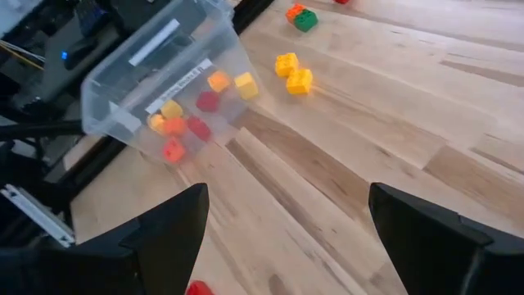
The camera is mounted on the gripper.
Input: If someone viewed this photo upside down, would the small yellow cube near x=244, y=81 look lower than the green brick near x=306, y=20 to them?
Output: no
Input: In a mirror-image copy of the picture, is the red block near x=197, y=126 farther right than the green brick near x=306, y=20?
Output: yes
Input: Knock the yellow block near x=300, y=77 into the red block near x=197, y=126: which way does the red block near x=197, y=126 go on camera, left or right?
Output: left
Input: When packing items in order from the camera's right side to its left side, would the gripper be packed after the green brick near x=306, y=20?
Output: yes
